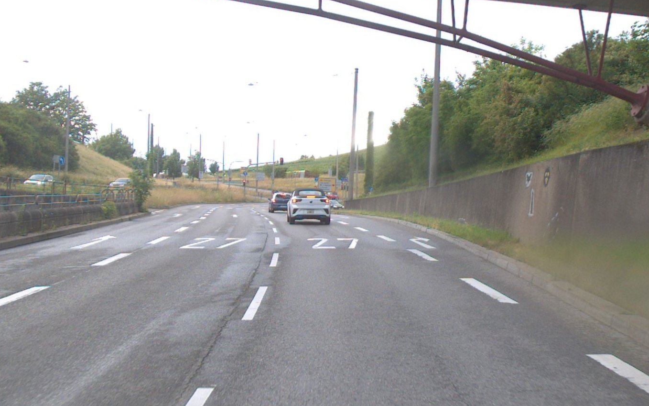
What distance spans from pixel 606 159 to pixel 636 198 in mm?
1896

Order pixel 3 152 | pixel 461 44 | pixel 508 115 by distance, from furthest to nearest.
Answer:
pixel 3 152 > pixel 508 115 > pixel 461 44

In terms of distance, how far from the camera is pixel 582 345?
24.3 ft

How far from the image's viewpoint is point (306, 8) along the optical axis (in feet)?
64.2

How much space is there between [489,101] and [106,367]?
27663 millimetres

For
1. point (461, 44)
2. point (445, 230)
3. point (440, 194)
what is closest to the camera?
point (461, 44)

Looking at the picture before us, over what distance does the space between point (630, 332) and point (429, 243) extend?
42.5ft

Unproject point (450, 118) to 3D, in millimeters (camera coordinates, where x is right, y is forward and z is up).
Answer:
(6598, 40063, 4223)

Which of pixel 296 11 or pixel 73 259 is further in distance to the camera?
pixel 296 11

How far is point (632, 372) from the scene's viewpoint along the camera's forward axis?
6.30m

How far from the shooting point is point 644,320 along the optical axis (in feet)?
26.3

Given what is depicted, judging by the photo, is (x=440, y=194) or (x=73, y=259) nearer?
(x=73, y=259)

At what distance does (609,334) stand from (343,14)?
13.1 metres

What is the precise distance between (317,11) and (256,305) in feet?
36.8

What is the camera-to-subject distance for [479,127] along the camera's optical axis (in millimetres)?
32447

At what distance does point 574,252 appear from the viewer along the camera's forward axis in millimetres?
14486

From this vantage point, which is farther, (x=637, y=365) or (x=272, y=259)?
(x=272, y=259)

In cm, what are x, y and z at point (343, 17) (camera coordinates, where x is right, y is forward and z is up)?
(50, 1947, 449)

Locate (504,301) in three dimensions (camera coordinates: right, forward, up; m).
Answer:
(2.45, 10.40, -1.27)

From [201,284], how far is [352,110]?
5634 centimetres

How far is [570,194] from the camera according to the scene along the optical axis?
15982 millimetres

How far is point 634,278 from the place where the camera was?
10.3 metres

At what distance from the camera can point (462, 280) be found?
1251 cm
